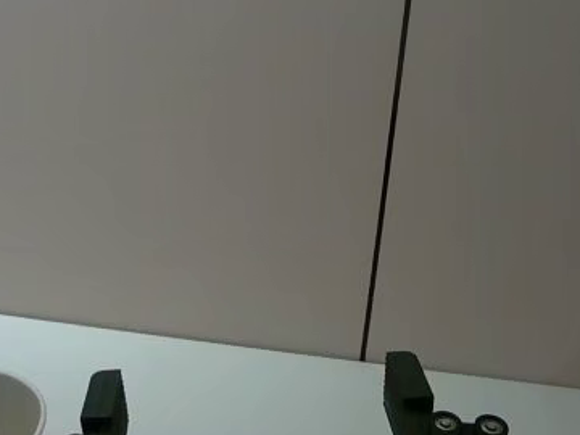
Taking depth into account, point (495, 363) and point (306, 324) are 16.2 centimeters apart.
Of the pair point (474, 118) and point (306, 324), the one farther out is point (306, 324).
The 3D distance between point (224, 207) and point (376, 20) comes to 18.9 centimeters.
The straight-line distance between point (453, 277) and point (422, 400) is 38.7 centimeters.
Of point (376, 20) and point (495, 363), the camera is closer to point (376, 20).
